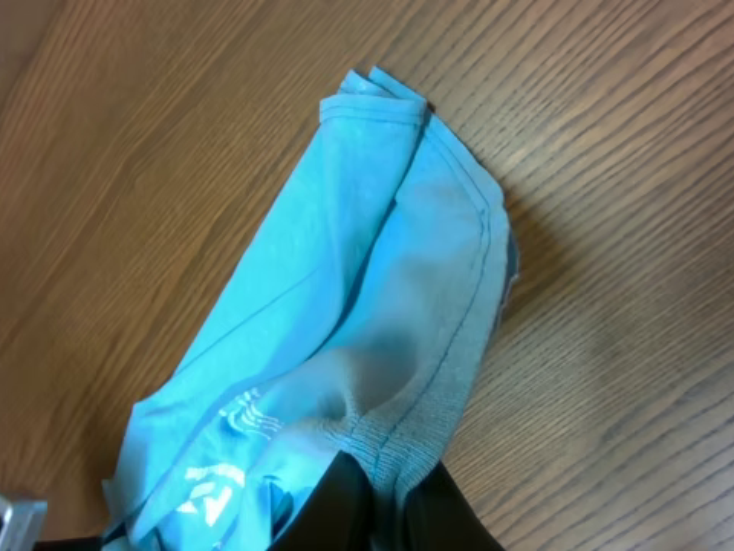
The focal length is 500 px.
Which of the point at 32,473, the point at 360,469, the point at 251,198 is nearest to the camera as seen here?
the point at 360,469

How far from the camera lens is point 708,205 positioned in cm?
25.9

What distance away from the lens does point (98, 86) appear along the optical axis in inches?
17.19

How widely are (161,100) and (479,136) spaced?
0.265 meters

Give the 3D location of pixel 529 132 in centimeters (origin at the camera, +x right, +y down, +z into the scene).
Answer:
(9.8, -8.6, 29.4)

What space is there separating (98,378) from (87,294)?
0.259ft

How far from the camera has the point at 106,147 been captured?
17.29 inches

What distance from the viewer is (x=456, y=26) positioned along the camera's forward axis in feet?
1.006

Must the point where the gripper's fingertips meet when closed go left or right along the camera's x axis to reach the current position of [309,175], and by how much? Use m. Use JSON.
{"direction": "left", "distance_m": 0.044}

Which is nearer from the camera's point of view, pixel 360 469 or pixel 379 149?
pixel 360 469

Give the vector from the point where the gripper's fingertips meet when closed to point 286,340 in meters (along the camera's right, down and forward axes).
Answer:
(-0.067, 0.018, 0.307)

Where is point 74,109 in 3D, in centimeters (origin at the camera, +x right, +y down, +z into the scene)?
(-26.2, -14.9, 45.1)

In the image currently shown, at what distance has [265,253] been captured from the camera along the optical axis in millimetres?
378

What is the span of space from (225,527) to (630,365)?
35.1cm

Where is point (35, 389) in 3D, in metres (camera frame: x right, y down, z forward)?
(-0.332, 0.115, 0.508)

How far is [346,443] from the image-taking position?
8.2 cm

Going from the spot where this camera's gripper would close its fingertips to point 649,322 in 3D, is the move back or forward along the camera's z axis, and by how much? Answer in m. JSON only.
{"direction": "forward", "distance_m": 0.181}

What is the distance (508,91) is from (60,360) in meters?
0.470

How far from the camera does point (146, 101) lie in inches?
16.37

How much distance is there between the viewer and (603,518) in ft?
0.972

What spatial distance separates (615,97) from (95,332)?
0.462m

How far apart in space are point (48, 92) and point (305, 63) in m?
0.273

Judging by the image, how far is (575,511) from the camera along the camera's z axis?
0.993ft

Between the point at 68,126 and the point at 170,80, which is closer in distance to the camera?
the point at 170,80

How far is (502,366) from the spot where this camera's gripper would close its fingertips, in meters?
0.235

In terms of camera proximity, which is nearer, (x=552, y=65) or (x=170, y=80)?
(x=552, y=65)

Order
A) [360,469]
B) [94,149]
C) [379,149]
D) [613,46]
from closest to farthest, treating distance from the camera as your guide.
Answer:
[360,469]
[613,46]
[379,149]
[94,149]
